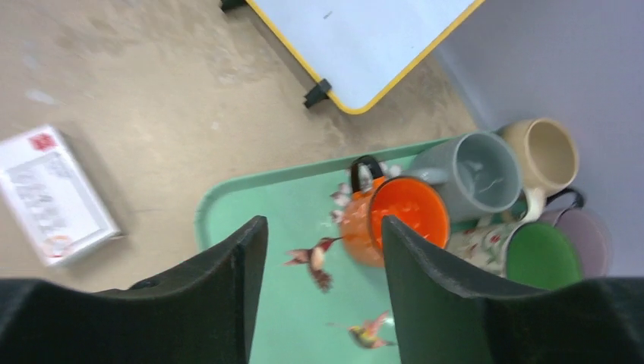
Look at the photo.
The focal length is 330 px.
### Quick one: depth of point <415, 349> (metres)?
0.094 metres.

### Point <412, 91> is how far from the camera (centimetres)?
45.2 centimetres.

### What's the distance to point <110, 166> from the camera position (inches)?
12.6 inches.

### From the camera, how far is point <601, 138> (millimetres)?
373 millimetres.

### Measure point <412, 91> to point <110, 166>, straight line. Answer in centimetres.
37.2 centimetres.

